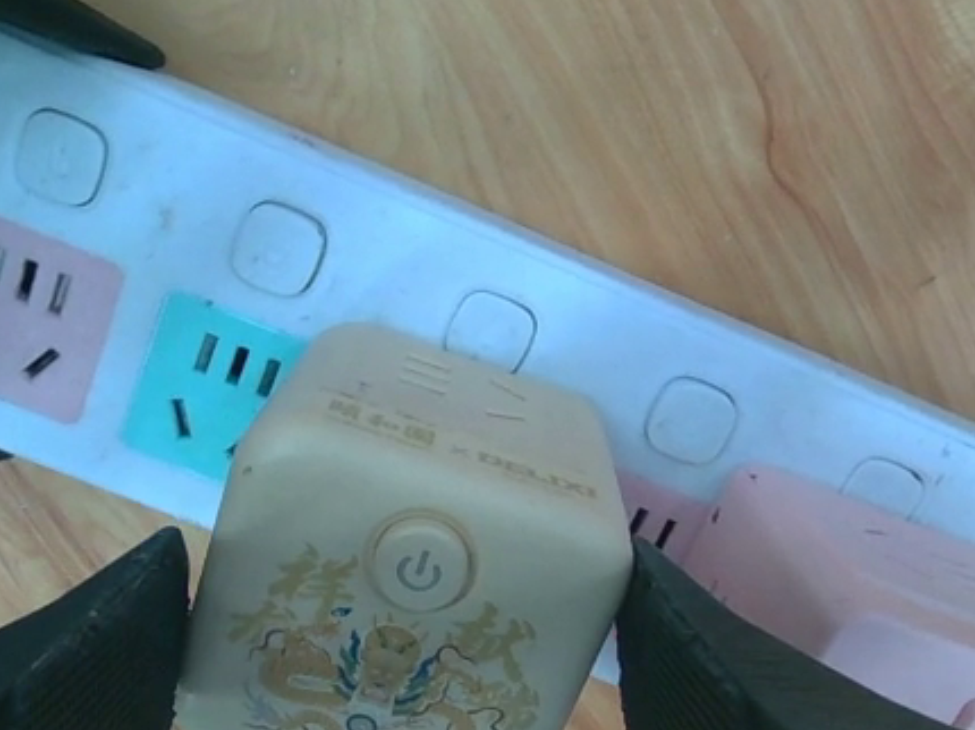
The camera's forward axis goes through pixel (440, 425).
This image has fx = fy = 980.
Please report the offset of the beige cube plug from the fingertips as a signed x, y, z triple in cm along the camera axes x right, y down, z forward.
(0.3, -0.4, -2.4)
pos of the pink adapter relative to cam, x right, y down, z forward, in cm
(6.2, 2.4, 14.1)
